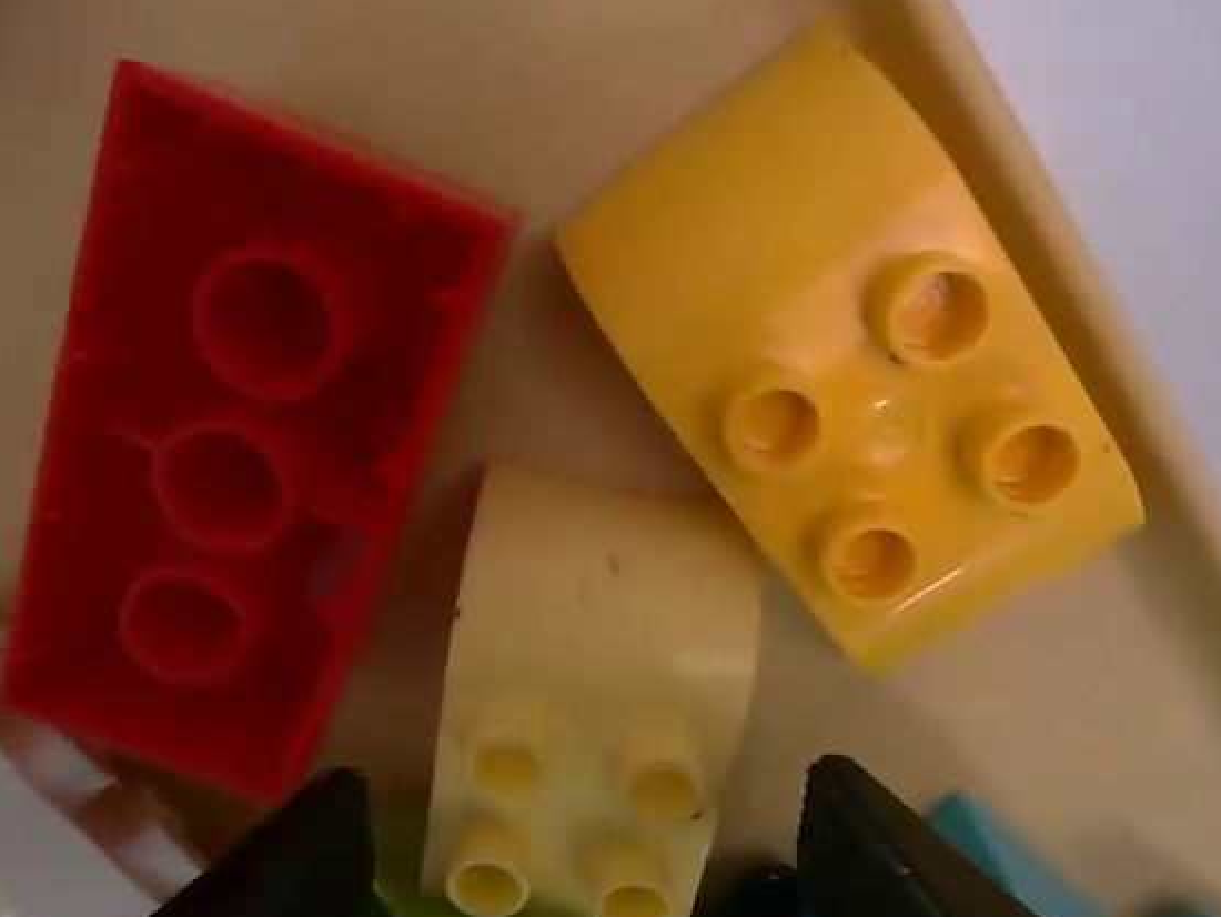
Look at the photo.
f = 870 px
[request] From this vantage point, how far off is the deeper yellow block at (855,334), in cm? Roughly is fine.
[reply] I'd say 8 centimeters.
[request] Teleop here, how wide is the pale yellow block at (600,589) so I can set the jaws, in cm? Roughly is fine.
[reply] 3 centimeters or so.
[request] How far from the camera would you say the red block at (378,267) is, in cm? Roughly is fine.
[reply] I'd say 8 centimeters.
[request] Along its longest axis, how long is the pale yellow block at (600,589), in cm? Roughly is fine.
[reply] Probably 5 centimeters.
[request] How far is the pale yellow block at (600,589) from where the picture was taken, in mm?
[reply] About 91 millimeters from the camera.
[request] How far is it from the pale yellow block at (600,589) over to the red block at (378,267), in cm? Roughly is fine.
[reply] Somewhere around 4 centimeters.
